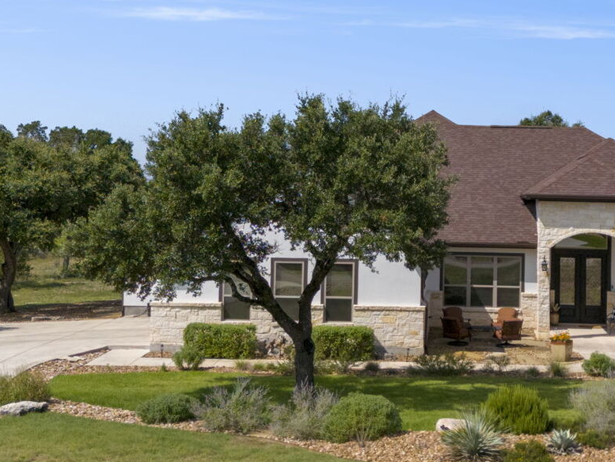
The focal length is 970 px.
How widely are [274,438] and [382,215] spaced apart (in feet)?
14.0

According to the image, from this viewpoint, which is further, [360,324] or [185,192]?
[360,324]

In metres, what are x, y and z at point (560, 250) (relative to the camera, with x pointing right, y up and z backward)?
(8.33, -0.67, -31.21)

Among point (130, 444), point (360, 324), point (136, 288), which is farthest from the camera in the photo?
point (360, 324)

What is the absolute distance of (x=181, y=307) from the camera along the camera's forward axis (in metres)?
26.4

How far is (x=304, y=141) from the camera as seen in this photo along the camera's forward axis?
18084 millimetres

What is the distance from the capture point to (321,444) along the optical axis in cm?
1593

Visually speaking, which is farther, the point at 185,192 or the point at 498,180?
the point at 498,180

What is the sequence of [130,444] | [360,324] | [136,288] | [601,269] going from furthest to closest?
[601,269] → [360,324] → [136,288] → [130,444]

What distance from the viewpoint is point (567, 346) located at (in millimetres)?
24425

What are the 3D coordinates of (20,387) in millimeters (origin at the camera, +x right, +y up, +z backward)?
(-5329, -2915, -19057)

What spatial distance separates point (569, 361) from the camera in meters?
24.2

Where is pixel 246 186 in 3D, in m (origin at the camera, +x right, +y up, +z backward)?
(-1.09, 0.82, -17.98)

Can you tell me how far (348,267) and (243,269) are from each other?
7244mm

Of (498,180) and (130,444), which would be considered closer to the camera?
(130,444)

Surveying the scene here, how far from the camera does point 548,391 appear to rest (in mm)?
20261

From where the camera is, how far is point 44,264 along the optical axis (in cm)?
7265

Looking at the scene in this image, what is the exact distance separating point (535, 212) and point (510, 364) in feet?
22.2

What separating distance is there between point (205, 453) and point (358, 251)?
4.29 m

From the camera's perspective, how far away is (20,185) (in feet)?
119

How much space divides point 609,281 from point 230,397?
17403mm

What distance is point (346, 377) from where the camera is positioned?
22870mm

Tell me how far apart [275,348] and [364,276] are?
2.98 meters
